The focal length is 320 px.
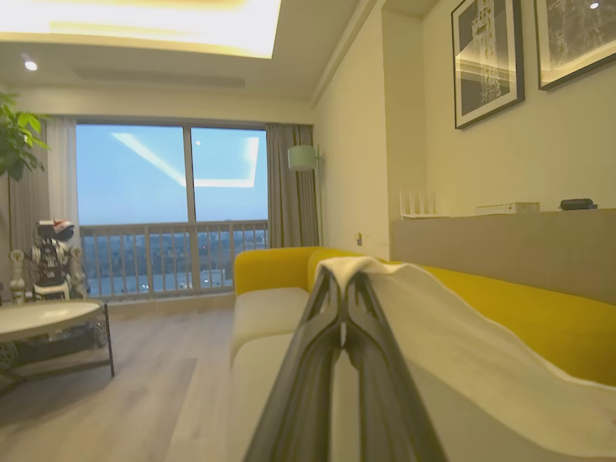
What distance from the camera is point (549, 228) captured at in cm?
81.0

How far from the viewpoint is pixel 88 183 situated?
3206 mm

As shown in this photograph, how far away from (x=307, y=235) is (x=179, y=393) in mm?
2072

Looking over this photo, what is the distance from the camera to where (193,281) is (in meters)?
3.392

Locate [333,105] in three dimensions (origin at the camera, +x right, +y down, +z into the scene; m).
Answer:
(0.224, -1.126, 2.747)

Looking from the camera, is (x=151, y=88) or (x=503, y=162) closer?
(x=503, y=162)

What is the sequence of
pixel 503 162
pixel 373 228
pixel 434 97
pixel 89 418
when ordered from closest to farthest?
pixel 503 162 → pixel 89 418 → pixel 434 97 → pixel 373 228

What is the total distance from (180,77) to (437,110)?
92.28 inches

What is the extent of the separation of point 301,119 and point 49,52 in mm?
2118

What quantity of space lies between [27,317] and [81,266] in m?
0.883

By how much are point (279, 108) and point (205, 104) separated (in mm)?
722

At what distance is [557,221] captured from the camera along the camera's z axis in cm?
78.8

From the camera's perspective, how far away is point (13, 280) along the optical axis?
2094 millimetres

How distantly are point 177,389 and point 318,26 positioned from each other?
245.0cm

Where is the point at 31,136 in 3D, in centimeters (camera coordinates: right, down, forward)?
(-213.4, -72.7, 249.5)

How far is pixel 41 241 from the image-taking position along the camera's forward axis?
2.171 metres

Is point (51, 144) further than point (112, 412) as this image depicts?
Yes

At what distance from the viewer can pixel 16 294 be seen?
6.878 feet

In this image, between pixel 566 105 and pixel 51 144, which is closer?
pixel 566 105

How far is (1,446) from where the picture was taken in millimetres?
1299

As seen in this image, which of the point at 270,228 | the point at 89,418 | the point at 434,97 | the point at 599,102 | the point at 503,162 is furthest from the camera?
the point at 270,228

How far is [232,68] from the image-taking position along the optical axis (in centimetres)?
271.9

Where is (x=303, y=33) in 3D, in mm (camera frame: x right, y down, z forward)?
(-34, -1465, 2259)
